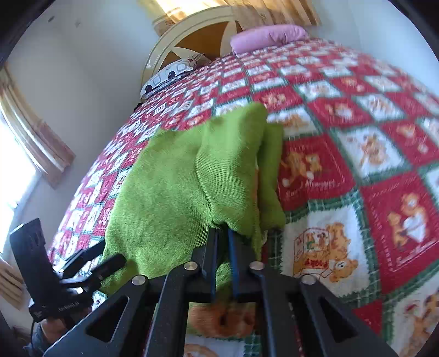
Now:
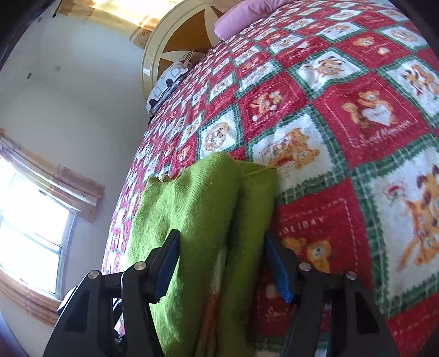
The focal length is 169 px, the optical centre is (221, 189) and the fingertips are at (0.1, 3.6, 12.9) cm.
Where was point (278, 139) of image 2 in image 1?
[282, 116]
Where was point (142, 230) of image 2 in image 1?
[152, 166]
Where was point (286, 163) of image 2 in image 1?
[288, 126]
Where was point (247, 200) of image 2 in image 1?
[269, 137]
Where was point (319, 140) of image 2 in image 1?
[308, 119]
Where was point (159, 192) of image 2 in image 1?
[174, 136]
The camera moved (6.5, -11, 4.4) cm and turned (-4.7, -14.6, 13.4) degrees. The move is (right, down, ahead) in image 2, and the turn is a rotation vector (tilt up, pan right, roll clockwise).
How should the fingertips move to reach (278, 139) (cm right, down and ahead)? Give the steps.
Match in image 1: (282, 116)
Lens distortion: too large to triangulate
Depth ≈ 15.3 cm
Right of the camera ≈ 5.5 cm
Down from the camera ≈ -4.8 cm
Offset = (right, down, depth) - fingertips = (5.5, -4.8, 15.3) - (0.1, 3.6, 12.9) = (5.4, -8.4, 2.4) cm
If I closed now, would that point be between the fingertips? no
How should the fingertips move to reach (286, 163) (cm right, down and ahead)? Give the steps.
Match in image 1: (288, 126)
Lens distortion: too large to triangulate
Depth ≈ 13.4 cm
Right of the camera ≈ 5.4 cm
Down from the camera ≈ -2.1 cm
Offset = (right, down, depth) - fingertips = (5.4, -2.1, 13.4) - (0.1, 3.6, 12.9) = (5.3, -5.7, 0.5) cm
If I closed now, would that point be between the fingertips? no
